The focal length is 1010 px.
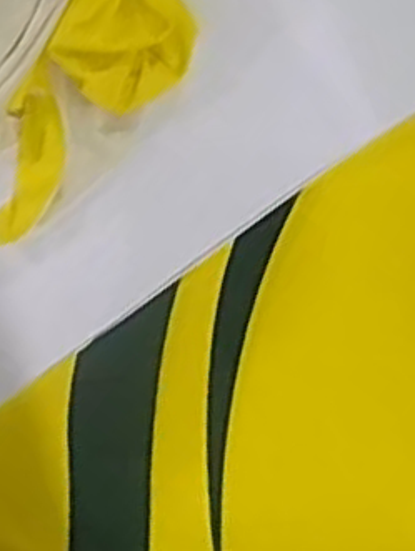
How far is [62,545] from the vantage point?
2.170 feet

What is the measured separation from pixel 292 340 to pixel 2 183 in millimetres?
228

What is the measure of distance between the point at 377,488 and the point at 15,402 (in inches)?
9.51

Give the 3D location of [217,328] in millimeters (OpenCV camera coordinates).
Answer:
(6, 36, 690)

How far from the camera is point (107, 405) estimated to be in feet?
2.232

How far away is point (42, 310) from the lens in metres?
0.686

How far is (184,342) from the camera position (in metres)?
0.688

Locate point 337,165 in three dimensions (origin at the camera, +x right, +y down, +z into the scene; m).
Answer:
(0.090, -0.077, 0.702)

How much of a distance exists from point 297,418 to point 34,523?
184mm

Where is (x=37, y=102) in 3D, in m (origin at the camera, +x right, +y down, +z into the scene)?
(-0.121, -0.123, 0.705)

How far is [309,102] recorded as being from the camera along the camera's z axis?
70.6 centimetres

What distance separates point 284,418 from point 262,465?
0.109ft

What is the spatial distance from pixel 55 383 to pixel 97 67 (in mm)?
218

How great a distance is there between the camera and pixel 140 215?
2.295 feet

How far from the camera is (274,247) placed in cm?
70.2

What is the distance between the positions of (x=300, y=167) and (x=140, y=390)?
0.189 metres

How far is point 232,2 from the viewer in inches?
28.16

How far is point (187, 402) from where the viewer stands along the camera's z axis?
681mm
